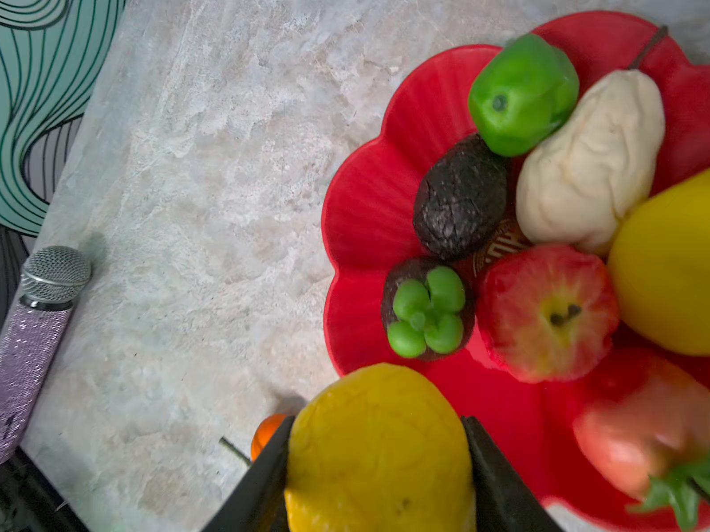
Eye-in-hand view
the red bowl at x=364, y=207 distance from lens: 20.7 centimetres
camera depth of the yellow lemon at x=378, y=455: 7.4 centimetres
point x=148, y=267 camera range: 33.5 centimetres
d_depth(point x=210, y=241, point x=331, y=294): 11.3 centimetres
which farther point x=502, y=121 vs point x=290, y=417: point x=502, y=121
